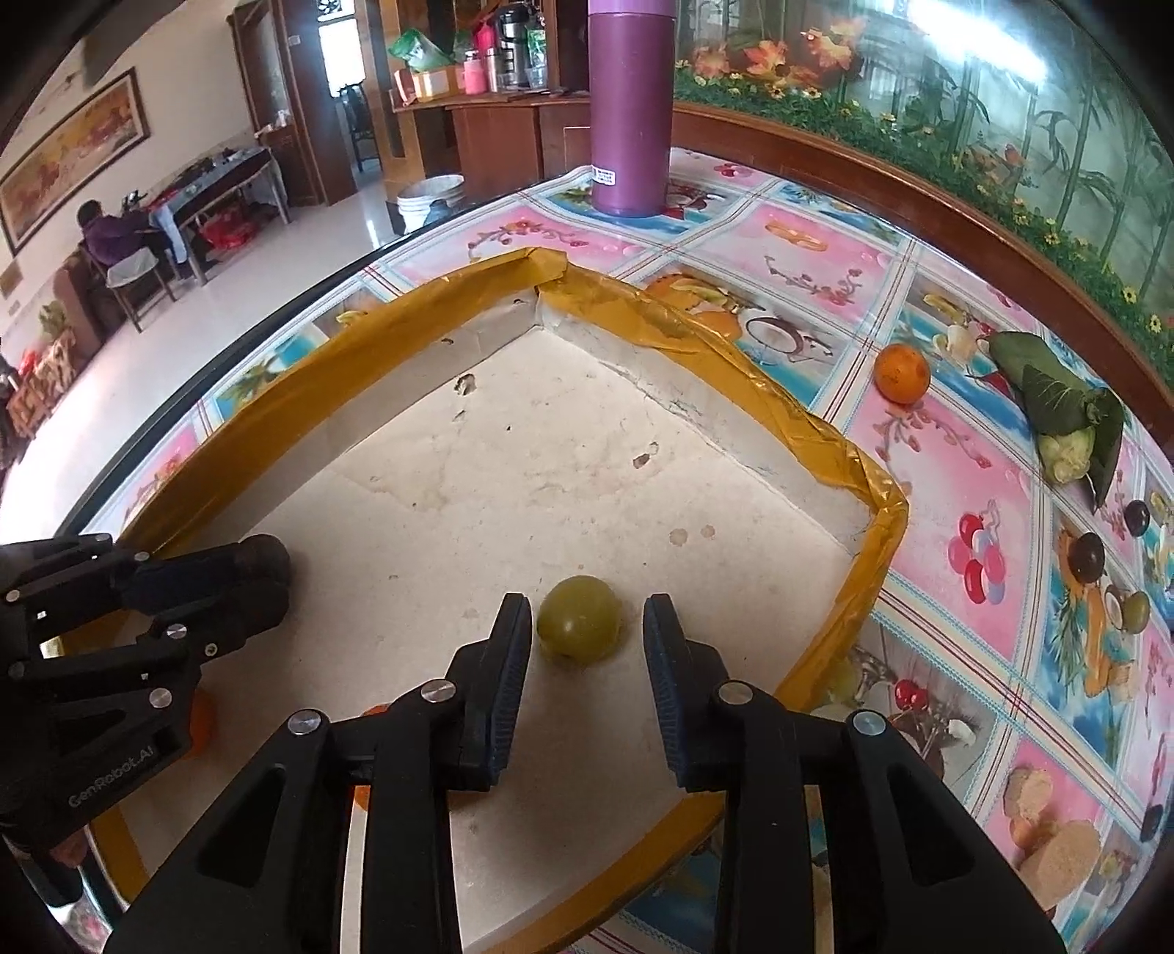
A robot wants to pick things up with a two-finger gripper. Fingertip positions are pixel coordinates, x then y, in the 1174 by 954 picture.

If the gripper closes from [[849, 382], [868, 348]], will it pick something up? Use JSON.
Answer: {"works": false, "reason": "slips"}

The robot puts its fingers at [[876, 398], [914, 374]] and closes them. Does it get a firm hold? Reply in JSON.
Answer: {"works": true}

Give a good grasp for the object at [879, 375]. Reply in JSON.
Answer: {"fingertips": [[866, 349], [928, 424]]}

